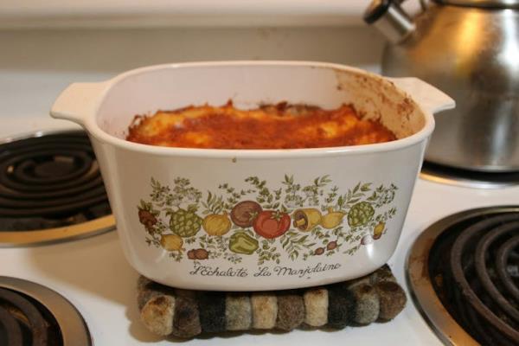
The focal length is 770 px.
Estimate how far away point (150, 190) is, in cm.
48.6
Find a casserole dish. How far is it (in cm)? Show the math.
Location: (255, 186)
Edges: (103, 172), (414, 179)
Size in pixels = √((414 - 103)² + (179 - 172)²) = 311 px
Real size ≈ 20.5 cm
Depth = focal length × real size / size in pixels = 770 × 20.5 / 311 = 50.8 cm
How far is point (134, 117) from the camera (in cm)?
64.1
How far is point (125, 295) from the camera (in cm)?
56.7
